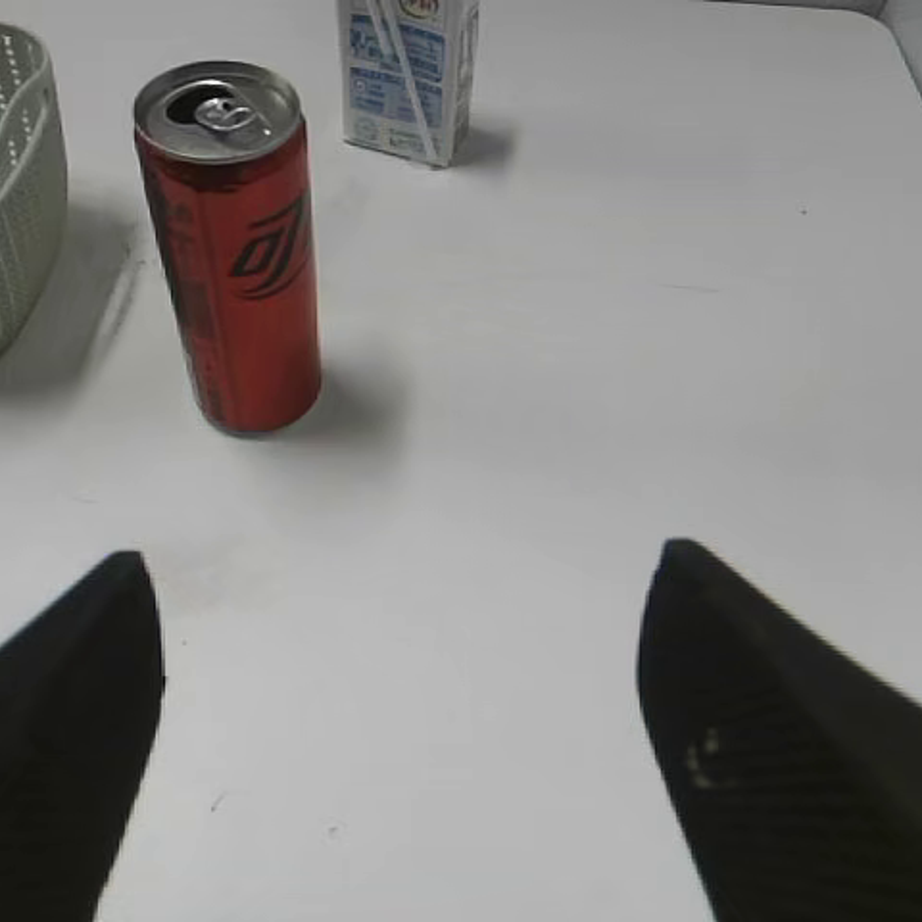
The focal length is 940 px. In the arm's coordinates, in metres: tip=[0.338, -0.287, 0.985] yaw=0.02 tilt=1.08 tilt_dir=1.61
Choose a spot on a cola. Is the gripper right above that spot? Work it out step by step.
Cola: at (233, 248)
Going straight down, the gripper lands at: (416, 911)
Error right in the picture ≈ -0.055 m
Error up in the picture ≈ 0.178 m
Picture right, in the arm's axes = (cos(yaw), sin(yaw)) = (cos(0.02), sin(0.02)) = (1.000, 0.020)
Picture up, in the arm's axes = (-sin(yaw), cos(yaw)) = (-0.020, 1.000)
Move = error right * picture right + error up * picture up = -0.055 * (1.000, 0.020) + 0.178 * (-0.020, 1.000) = (-0.059, 0.177) m
Target = tip + move = (0.338, -0.287) + (-0.059, 0.177) = (0.279, -0.110) m
Distance to move = sqrt((-0.059)^2 + 0.177^2) = 0.187 m
Lined up (within 0.02 m)? 0.187 >= 0.02, so no
